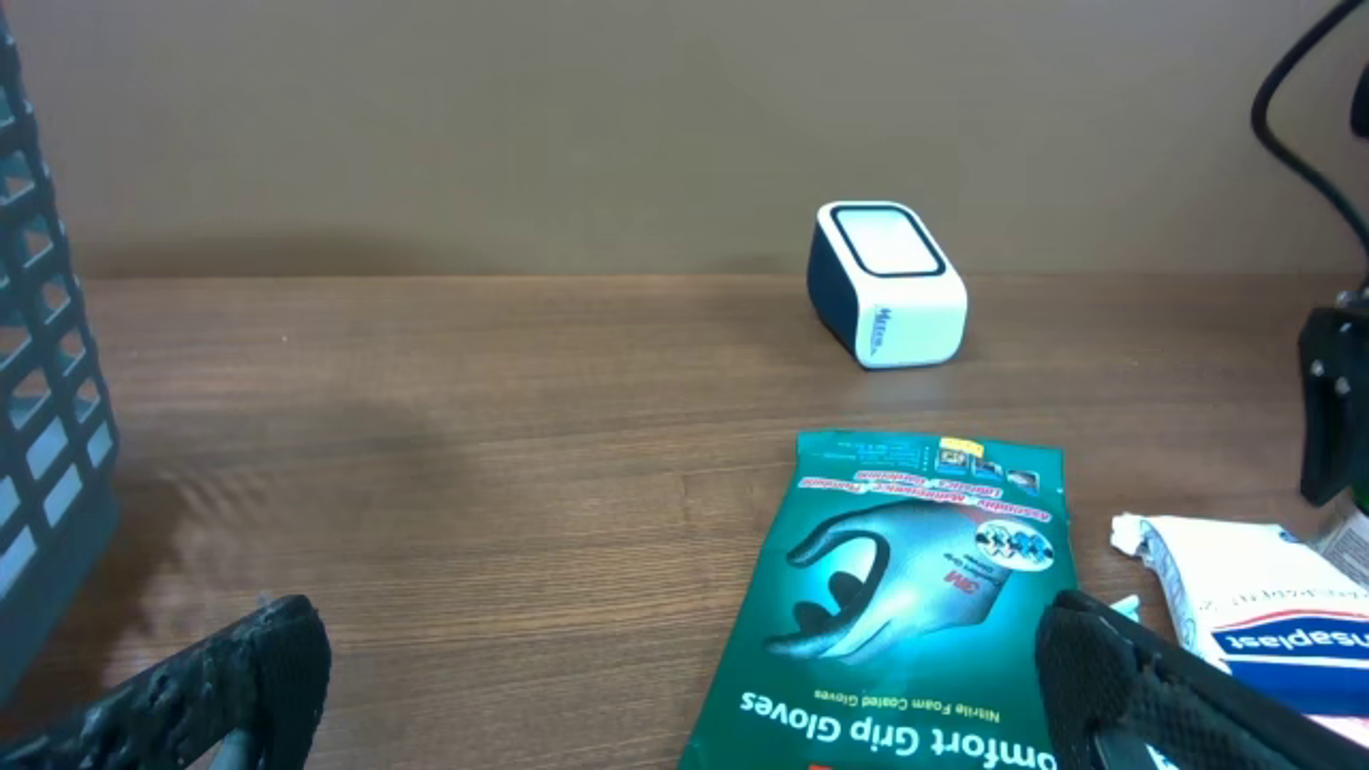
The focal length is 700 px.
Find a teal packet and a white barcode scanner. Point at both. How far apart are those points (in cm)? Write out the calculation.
Teal packet: pixel (878, 670), depth ≈ 26.4 cm
White barcode scanner: pixel (886, 287), depth ≈ 48.6 cm
Difference across the image ≈ 18.9 cm
Depth difference = 48.6 - 26.4 = 22.2 cm
Total distance = √(difference across the image² + depth difference²) = √(18.9² + 22.2²) = 29.2 cm
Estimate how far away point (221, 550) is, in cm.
32.4
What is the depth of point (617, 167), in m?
0.576
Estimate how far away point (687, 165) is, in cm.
58.4
